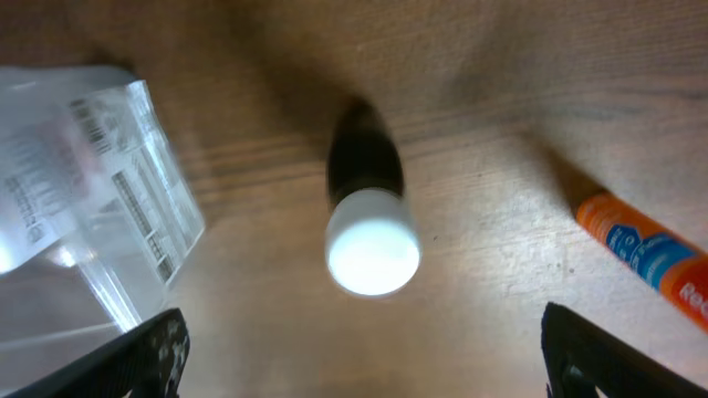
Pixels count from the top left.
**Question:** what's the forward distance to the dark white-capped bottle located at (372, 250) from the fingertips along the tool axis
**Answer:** 2.1 cm.

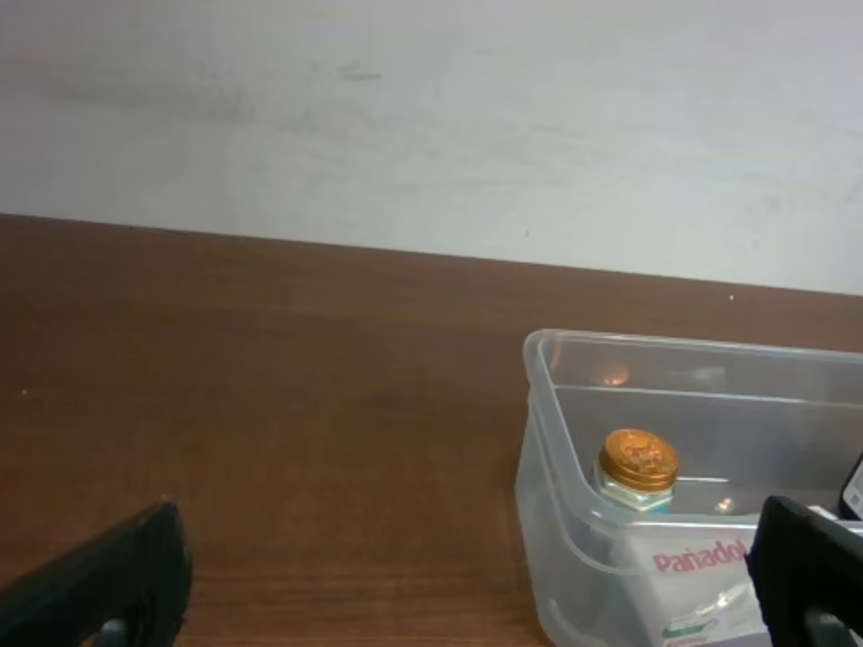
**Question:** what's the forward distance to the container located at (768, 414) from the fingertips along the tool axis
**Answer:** 22.0 cm.

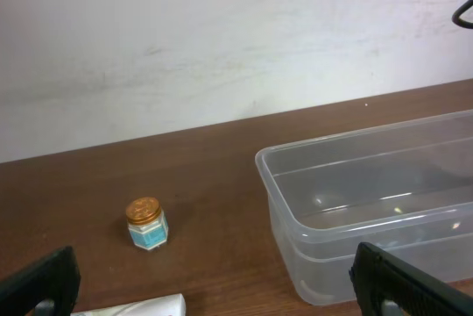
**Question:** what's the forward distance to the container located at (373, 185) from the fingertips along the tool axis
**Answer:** 21.9 cm.

